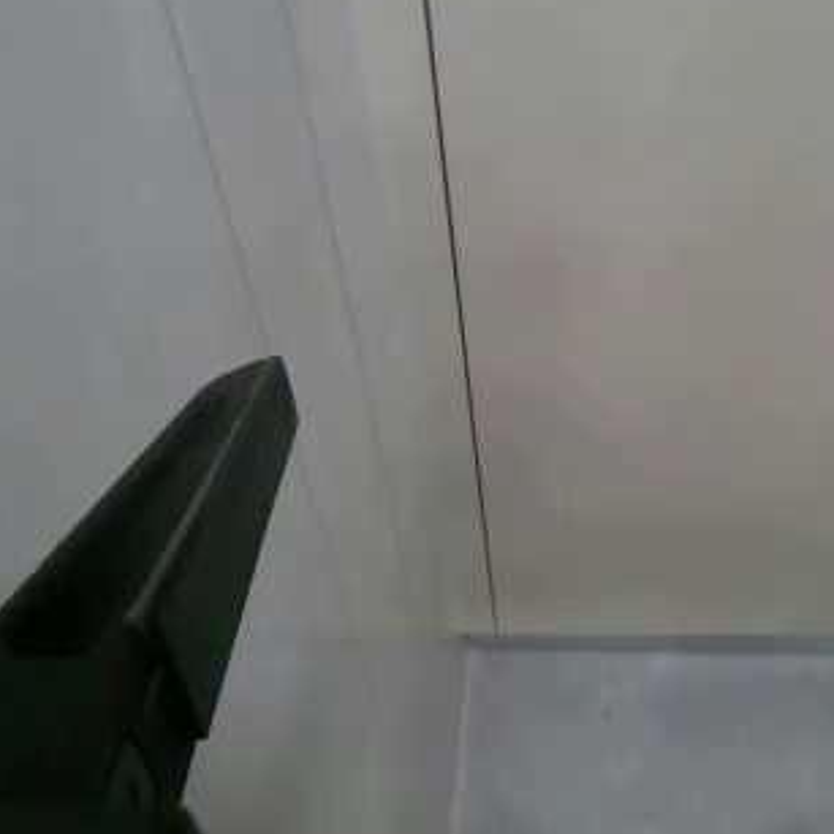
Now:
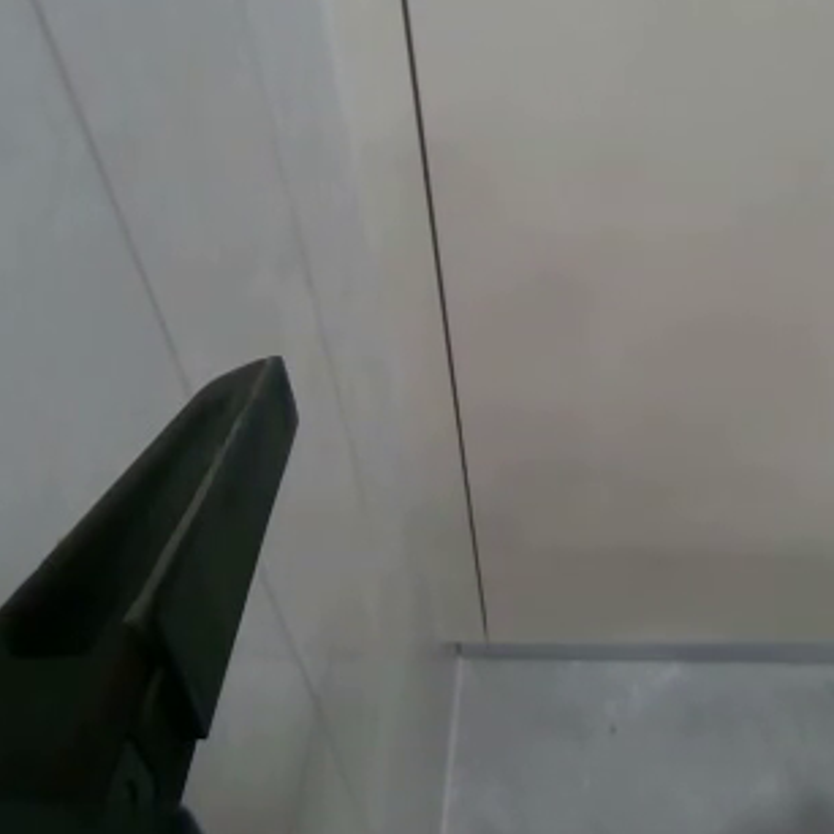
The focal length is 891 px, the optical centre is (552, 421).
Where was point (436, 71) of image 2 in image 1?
[466, 175]
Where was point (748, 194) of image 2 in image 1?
[717, 264]
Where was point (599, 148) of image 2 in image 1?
[595, 230]
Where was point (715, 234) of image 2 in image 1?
[691, 296]
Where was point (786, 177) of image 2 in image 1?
[747, 252]
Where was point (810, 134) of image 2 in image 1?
[765, 219]
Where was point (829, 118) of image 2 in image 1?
[780, 207]
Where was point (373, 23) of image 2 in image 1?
[418, 141]
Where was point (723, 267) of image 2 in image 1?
[699, 321]
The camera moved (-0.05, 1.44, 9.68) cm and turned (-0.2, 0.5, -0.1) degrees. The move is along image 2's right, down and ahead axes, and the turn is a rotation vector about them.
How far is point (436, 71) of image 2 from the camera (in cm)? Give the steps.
Match in image 1: (466, 175)
Lens distortion: small
Corrected for the turn = (466, 175) rotated by (0.2, -0.5, 0.1) degrees = (458, 171)
Disparity in y = 171 − 71 = 100 px
Pixels from centre = 171 − 421 = -250 px
Depth = (focal length × move down − pixels from centre × move ahead) ÷ disparity = (891 × 1.44 − (-250) × 9.68) ÷ 100 = (1283.04 − (-2420)) ÷ 100 = 3703.04 ÷ 100 = 37.0 cm
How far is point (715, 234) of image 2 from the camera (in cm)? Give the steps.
Match in image 1: (691, 296)
Lens distortion: small
Corrected for the turn = (691, 296) rotated by (0.2, -0.5, 0.1) degrees = (683, 293)
Disparity in y = 293 − 234 = 59 px
Pixels from centre = 293 − 421 = -128 px
Depth = (focal length × move down − pixels from centre × move ahead) ÷ disparity = (891 × 1.44 − (-128) × 9.68) ÷ 59 = (1283.04 − (-1239.04)) ÷ 59 = 2522.08 ÷ 59 = 42.7 cm
